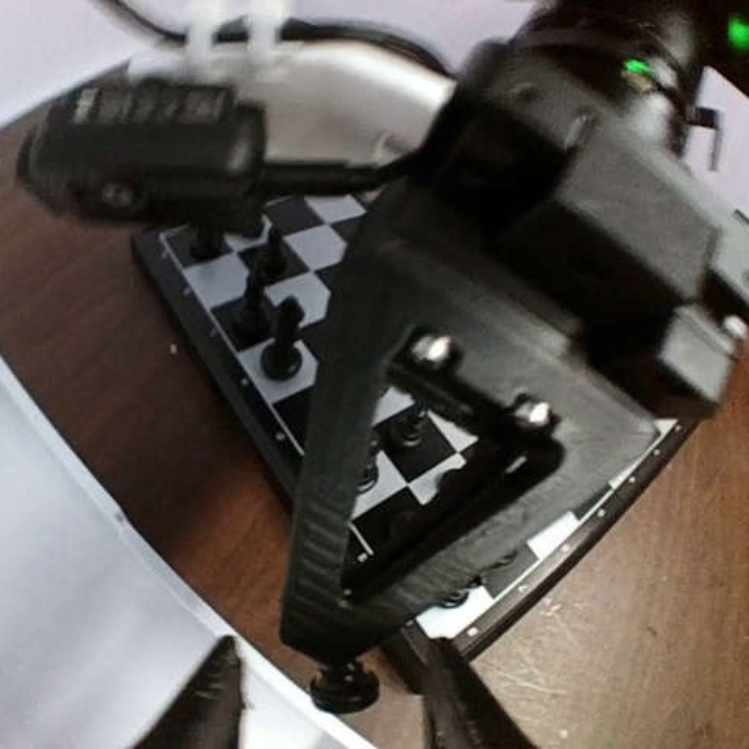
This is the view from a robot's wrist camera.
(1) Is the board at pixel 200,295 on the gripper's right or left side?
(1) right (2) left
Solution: (2)
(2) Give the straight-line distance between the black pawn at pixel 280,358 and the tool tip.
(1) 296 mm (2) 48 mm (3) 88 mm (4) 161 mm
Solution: (4)
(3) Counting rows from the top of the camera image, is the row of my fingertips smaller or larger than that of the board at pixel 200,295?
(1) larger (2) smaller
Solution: (1)
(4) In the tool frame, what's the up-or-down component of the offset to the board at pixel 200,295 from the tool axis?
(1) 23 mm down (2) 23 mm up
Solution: (2)
